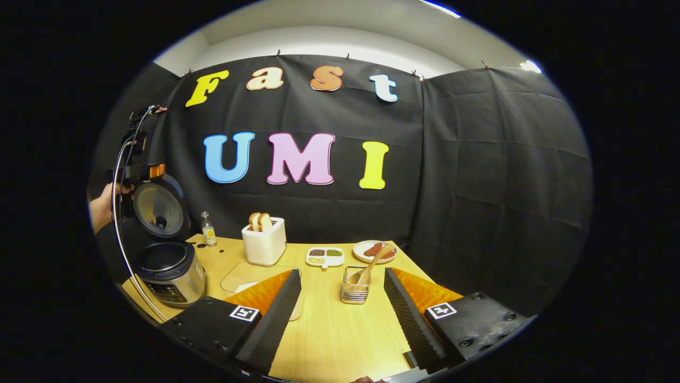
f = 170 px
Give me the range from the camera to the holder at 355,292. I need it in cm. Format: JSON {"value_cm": 40.3}
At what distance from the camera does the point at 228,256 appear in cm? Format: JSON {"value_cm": 60.3}
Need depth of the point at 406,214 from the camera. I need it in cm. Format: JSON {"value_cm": 109.0}
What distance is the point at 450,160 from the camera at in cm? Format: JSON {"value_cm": 93.1}
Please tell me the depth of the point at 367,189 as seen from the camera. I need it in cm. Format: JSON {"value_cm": 99.3}
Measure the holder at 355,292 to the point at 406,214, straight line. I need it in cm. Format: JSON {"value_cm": 81.6}
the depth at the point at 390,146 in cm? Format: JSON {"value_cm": 99.8}
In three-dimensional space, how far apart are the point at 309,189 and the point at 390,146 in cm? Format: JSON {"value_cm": 58.3}
